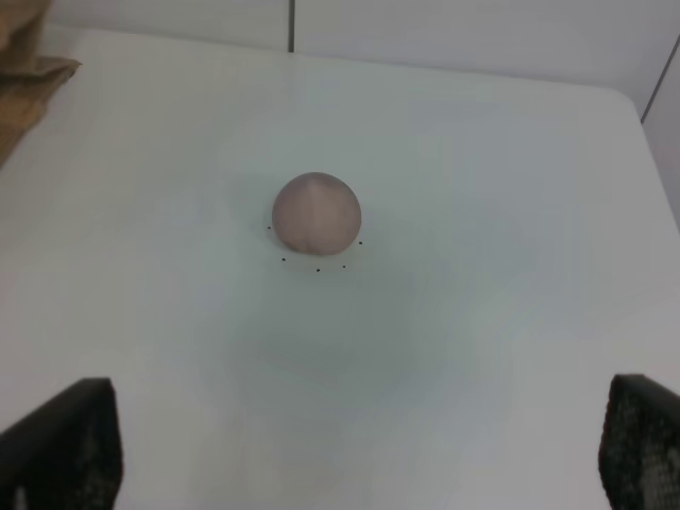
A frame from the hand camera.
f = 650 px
Please estimate how far the peach located at (316,215) lies ahead of the gripper tips along its pointing axis.
Options: 17.0 centimetres | 4.3 centimetres | 8.5 centimetres | 33.9 centimetres
Answer: 33.9 centimetres
If the gripper were to line up with the peach located at (316,215), would it shift left or right?
Options: left | right
Answer: left
